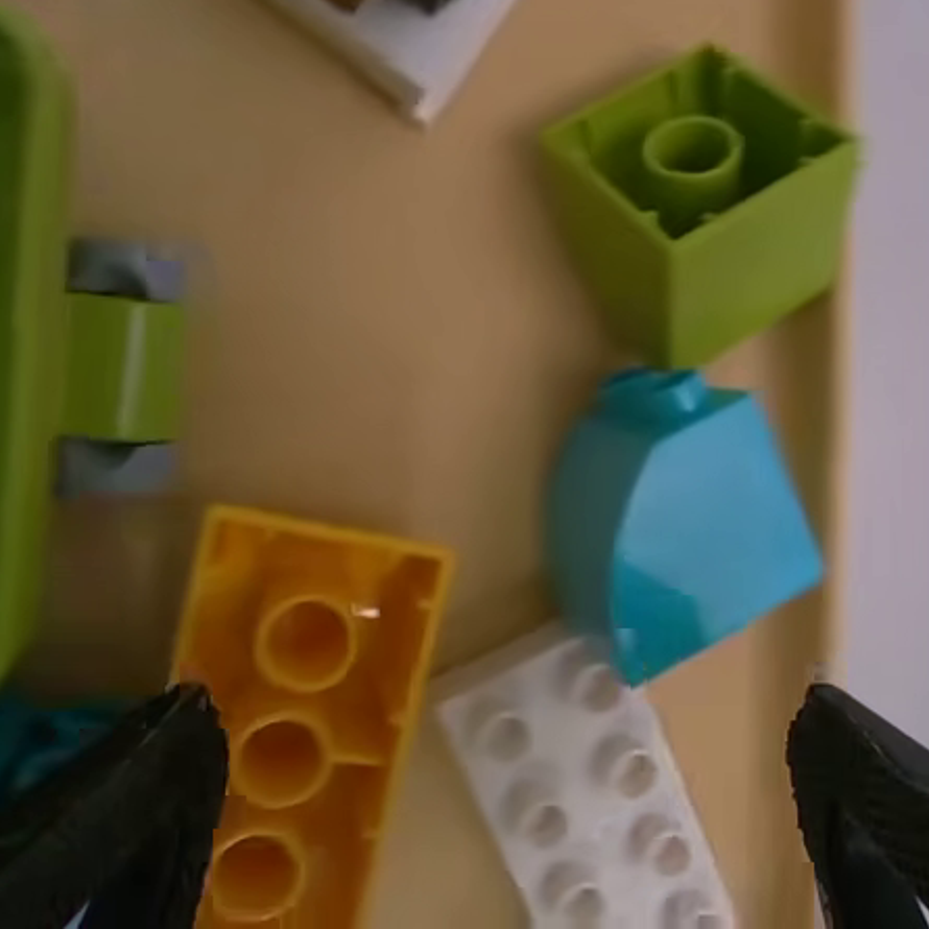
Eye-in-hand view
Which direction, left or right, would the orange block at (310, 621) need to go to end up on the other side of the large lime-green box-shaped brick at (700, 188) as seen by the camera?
right
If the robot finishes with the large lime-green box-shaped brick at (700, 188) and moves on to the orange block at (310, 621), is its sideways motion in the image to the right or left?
left
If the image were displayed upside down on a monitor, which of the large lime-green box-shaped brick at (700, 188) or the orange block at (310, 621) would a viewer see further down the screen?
the large lime-green box-shaped brick
